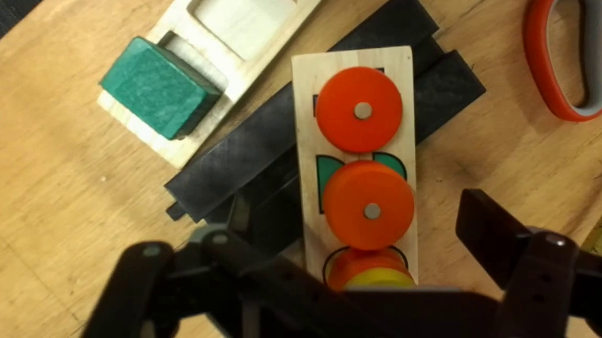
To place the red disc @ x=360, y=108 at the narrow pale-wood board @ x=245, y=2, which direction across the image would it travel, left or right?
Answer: left
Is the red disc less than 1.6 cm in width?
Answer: Nope
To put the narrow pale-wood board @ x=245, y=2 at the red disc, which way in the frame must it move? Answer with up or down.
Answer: down
